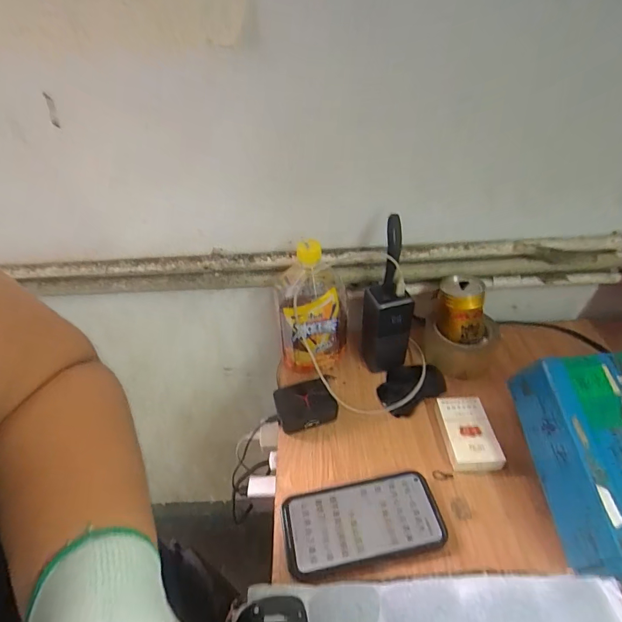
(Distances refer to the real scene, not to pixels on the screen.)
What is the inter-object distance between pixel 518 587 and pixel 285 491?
24.8cm

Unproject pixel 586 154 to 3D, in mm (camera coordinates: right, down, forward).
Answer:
(321, -183, 461)

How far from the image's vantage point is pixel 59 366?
272 millimetres

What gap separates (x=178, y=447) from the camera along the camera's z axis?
2.623ft

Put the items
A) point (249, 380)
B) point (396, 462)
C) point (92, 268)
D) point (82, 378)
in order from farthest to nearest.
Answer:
point (249, 380), point (92, 268), point (396, 462), point (82, 378)

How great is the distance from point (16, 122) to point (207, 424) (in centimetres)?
62.7

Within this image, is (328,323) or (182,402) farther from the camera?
(182,402)

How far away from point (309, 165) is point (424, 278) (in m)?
0.258

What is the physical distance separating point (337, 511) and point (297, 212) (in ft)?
1.218

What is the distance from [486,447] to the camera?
46.2 cm

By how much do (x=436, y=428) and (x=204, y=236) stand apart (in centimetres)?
41.4

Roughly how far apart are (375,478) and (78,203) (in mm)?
511

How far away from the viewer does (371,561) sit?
0.387m

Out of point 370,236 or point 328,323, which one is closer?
point 328,323

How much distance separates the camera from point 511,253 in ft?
1.873

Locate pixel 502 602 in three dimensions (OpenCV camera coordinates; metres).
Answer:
(0.141, 0.215, 0.291)

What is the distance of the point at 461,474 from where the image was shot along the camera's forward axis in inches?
18.40

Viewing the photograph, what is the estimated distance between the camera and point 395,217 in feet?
1.657

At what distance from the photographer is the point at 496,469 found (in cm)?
46.9

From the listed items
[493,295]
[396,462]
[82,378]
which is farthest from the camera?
[493,295]

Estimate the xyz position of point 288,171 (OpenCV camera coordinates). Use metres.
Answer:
(-0.027, -0.166, 0.471)

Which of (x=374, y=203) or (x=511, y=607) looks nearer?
(x=511, y=607)

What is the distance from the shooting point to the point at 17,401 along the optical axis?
0.800 feet
